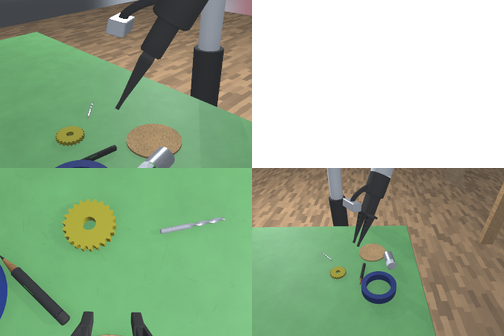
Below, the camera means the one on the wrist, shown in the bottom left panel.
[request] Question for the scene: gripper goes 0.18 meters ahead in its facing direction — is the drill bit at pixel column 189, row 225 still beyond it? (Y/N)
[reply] N
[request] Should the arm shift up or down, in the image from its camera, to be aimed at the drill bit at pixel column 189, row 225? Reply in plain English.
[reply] Go up to aim at the drill bit at pixel column 189, row 225.
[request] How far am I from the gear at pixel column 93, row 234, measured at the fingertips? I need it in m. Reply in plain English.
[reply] The gap is 0.098 meters.
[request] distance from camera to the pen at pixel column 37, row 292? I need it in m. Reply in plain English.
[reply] It's about 0.187 meters away.
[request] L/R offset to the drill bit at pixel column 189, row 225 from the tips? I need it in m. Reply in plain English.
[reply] It comes to 0.072 meters to the right.
